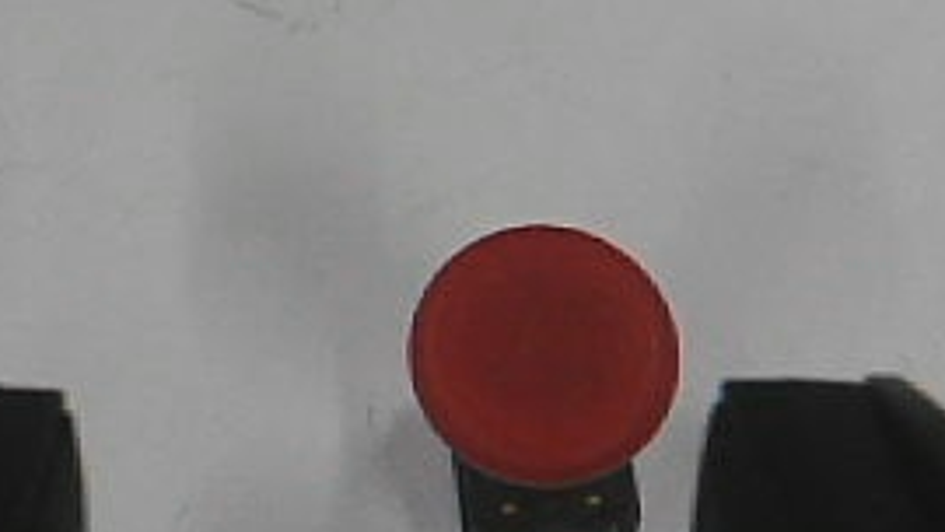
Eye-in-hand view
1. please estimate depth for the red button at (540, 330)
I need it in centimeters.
Estimated at 24.4 cm.
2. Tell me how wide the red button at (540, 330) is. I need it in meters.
I'd put it at 0.037 m.
